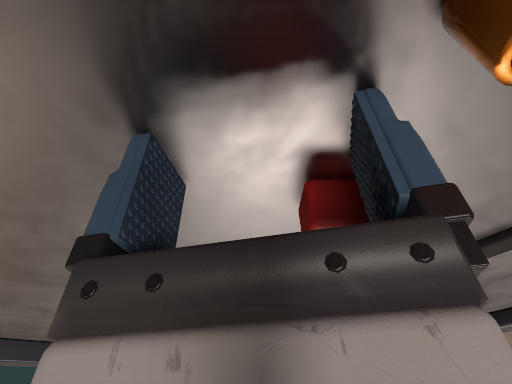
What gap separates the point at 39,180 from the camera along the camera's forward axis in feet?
0.48

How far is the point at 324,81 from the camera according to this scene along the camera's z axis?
0.349 ft

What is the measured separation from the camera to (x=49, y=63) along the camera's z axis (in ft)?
0.32

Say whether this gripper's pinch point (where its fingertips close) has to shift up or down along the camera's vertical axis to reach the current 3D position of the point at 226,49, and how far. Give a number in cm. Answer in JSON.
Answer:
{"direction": "up", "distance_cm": 2.8}

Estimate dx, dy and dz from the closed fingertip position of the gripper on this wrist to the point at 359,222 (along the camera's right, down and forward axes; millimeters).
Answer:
(48, 36, 2)

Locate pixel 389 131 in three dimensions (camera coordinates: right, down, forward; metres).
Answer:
(0.043, -0.020, 0.090)

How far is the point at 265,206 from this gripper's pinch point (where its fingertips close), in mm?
50

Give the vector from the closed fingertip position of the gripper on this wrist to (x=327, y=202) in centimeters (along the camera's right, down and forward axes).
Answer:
(3.5, 2.6, 0.8)

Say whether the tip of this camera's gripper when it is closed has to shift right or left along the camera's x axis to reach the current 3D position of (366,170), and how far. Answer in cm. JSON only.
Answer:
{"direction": "right", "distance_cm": 4.1}

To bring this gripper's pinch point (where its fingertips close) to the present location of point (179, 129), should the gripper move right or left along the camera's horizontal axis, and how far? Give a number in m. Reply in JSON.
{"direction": "left", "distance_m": 0.034}

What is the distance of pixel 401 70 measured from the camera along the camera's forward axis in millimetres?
104

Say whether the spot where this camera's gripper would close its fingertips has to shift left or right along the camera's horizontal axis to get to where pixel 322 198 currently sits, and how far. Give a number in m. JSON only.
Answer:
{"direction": "right", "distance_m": 0.033}

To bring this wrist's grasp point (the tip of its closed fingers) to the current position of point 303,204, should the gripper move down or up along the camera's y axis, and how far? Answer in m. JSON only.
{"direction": "down", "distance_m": 0.028}

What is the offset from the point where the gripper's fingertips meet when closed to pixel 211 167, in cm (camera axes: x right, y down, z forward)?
(-2.3, 0.9, 1.2)

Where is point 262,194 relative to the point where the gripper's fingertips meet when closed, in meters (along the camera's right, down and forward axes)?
(0.003, 0.023, 0.030)

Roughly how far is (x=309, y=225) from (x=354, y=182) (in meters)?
0.03

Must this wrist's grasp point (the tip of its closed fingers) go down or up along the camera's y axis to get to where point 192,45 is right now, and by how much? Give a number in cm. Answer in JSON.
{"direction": "up", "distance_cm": 2.8}

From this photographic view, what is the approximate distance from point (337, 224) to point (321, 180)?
2.6cm

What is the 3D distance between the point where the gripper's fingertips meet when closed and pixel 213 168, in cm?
2.7

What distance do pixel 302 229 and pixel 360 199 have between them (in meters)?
0.03
